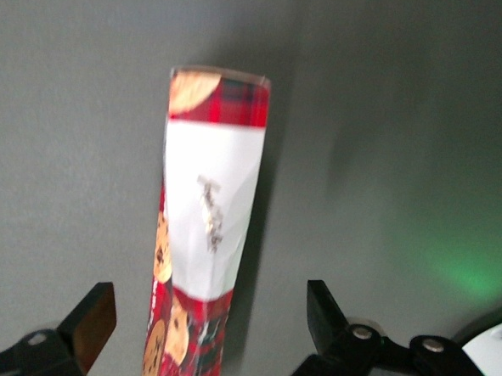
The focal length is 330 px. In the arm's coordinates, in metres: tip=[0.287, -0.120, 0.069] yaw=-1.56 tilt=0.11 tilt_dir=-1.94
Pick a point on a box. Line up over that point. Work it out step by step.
Box: pixel (209, 248)
Going straight down, the gripper lands at: (208, 282)
Offset right in the image ≈ 0.000 m
Offset up in the image ≈ 0.028 m
Image right, in the arm's axes = (cos(yaw), sin(yaw)) = (cos(-1.56), sin(-1.56)) = (0.011, -1.000)
Image up, in the arm's axes = (-sin(yaw), cos(yaw)) = (1.000, 0.011)
Move = offset right * image right + offset up * image up = 0.000 * (0.011, -1.000) + 0.028 * (1.000, 0.011) = (0.028, 0.000) m
Goal = tip + move = (0.287, -0.120) + (0.028, 0.000) = (0.315, -0.120) m
Distance to move = sqrt(0.028^2 + 0.000^2) = 0.028 m
Lined up before the move (within 0.02 m)? 0.028 >= 0.02, so no
